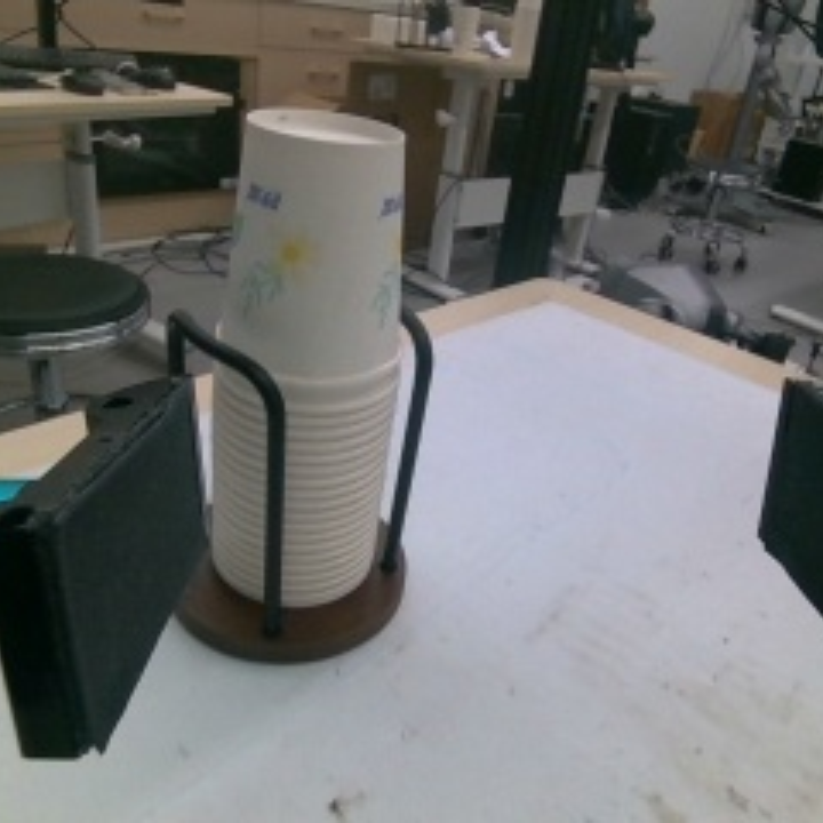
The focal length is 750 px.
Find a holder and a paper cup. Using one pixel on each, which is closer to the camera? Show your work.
Holder: pixel (255, 629), depth ≈ 29.8 cm
Paper cup: pixel (313, 282), depth ≈ 24.2 cm
Depths: 24.2 < 29.8
Closer: paper cup
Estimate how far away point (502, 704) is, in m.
0.295
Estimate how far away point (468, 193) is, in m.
2.306
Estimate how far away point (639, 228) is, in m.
3.574
